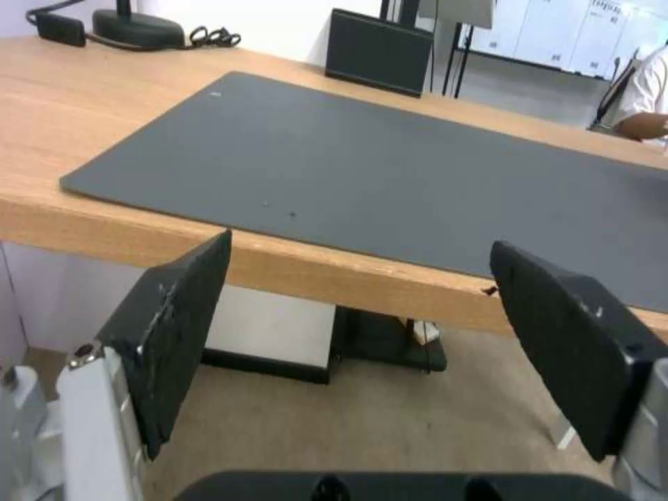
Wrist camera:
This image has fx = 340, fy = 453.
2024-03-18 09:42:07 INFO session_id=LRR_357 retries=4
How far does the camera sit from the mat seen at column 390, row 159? About 37.1 centimeters
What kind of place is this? An indoor office or lab.
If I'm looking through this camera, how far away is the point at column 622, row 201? About 40.5 centimeters
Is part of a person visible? Yes, at the right edge.
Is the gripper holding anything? No, it's empty.
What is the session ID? The session ID is LRR_357.
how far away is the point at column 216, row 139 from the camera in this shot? About 33.0 centimeters
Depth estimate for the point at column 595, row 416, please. About 8.4 centimeters
